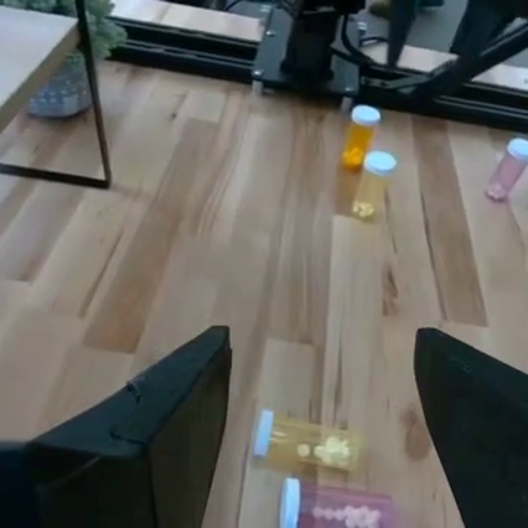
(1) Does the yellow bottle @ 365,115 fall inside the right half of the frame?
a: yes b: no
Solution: a
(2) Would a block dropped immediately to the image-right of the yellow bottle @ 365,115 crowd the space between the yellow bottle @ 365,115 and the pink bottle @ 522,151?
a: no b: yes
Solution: b
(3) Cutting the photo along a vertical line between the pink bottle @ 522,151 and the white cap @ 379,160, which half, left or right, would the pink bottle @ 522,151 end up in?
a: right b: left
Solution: a
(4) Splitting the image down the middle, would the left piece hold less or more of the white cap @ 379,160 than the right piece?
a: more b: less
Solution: b
